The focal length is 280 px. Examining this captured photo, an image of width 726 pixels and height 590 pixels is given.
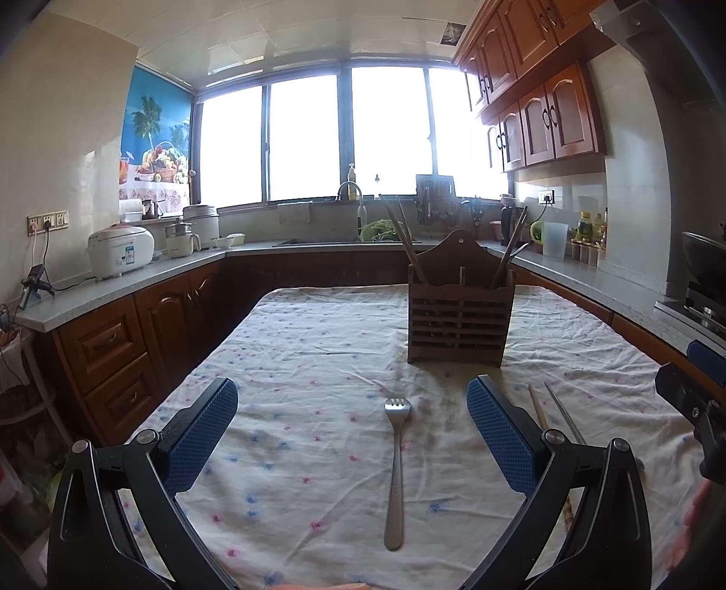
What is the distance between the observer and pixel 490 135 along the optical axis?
157.9cm

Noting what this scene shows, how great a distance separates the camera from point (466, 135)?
5.923ft

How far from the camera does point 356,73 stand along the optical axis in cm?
174.7

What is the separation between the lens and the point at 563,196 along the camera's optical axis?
1225mm

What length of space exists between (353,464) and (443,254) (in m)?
0.309

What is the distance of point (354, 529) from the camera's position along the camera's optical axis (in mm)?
150

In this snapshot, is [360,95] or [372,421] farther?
[360,95]

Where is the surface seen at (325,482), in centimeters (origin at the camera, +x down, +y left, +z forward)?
(15.3, 2.0, 19.5)

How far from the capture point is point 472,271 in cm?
38.7

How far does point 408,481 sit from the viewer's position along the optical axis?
0.632ft

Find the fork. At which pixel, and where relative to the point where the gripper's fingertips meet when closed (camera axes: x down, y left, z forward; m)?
[396,468], offset (0.113, -0.041, 0.078)

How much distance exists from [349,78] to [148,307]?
2146 millimetres

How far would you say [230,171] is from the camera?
6.730ft

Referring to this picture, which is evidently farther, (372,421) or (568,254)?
(568,254)

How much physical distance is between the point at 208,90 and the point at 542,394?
2.936 metres

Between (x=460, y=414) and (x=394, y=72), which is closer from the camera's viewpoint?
(x=460, y=414)

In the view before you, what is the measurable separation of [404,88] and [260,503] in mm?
2478

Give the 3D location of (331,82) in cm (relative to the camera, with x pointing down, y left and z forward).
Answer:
(-175.3, 14.1, 179.1)
